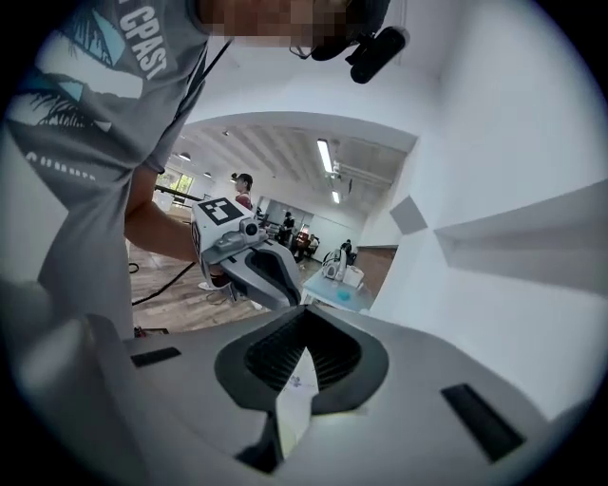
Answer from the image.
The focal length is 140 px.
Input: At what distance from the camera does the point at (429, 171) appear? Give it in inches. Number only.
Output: 24.2
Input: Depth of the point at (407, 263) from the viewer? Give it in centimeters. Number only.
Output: 73.9
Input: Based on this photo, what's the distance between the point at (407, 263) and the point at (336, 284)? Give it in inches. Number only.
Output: 37.2
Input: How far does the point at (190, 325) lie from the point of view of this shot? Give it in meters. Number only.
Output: 1.011
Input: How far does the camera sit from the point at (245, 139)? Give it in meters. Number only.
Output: 3.559
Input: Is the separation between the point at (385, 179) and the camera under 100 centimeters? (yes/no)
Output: no
